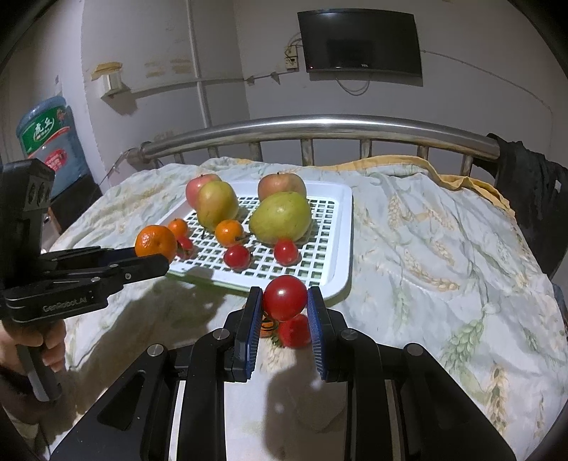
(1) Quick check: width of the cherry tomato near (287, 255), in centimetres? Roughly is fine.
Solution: 3 cm
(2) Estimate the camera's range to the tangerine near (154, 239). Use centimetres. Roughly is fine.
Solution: 16 cm
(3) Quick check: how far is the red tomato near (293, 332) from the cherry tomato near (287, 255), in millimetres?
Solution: 96 mm
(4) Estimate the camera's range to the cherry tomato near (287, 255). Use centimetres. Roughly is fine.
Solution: 25 cm
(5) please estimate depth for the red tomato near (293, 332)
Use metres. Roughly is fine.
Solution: 0.18 m
